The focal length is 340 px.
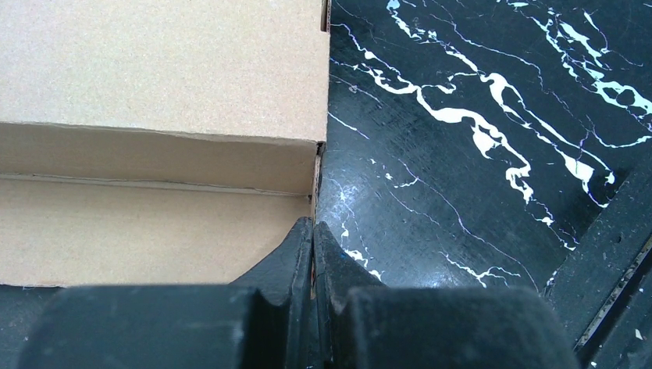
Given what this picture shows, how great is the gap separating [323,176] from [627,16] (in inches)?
11.21

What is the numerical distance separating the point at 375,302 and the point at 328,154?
0.581 feet

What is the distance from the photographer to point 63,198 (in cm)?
18.2

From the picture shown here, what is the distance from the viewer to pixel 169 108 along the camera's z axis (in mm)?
150

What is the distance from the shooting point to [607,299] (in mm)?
190

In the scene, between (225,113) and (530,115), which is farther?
(530,115)

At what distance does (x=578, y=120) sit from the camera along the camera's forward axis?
231 millimetres

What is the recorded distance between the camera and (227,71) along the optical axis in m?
0.158

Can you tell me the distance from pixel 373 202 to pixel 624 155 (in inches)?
6.78

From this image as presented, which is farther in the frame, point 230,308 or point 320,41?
point 320,41

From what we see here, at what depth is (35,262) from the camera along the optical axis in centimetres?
17.1

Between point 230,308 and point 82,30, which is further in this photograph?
point 82,30

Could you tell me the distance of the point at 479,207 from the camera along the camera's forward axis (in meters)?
0.201

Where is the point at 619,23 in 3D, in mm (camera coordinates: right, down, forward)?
(232, -127, 270)

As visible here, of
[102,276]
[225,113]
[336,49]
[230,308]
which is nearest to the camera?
[230,308]

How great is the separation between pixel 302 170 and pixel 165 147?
0.065m

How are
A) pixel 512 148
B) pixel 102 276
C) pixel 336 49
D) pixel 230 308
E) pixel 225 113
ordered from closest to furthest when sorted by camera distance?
pixel 230 308 < pixel 225 113 < pixel 102 276 < pixel 512 148 < pixel 336 49

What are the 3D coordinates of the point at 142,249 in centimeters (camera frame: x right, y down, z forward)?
(-9.8, 3.5, 17.6)

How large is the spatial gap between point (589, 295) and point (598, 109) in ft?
0.424

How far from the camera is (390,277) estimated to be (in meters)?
0.181

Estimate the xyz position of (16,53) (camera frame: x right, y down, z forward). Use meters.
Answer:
(-0.147, -0.062, 0.155)

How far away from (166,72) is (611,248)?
0.865 ft

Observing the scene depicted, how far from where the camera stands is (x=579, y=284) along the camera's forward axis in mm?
192
